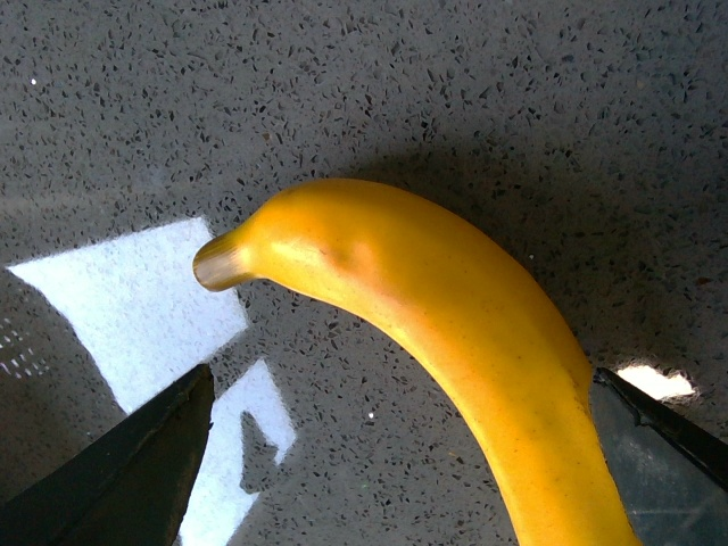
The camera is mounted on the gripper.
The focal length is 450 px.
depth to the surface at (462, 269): 11.2 cm
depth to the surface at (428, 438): 16.9 cm
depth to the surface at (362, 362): 16.8 cm
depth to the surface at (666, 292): 13.4 cm
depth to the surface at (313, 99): 14.3 cm
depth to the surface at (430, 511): 17.8 cm
